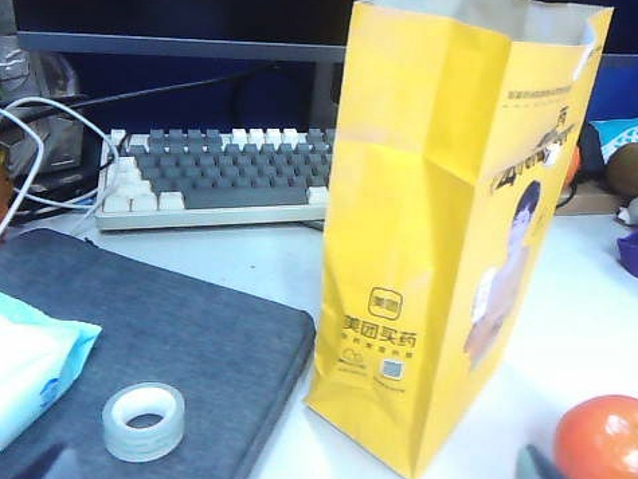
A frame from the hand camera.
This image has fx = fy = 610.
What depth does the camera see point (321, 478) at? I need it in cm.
39.9 cm
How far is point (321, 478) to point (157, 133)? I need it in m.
0.416 m
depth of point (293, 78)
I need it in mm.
723 mm
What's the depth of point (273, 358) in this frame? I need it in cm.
44.7 cm
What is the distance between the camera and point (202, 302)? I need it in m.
0.494 m
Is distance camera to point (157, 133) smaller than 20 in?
No
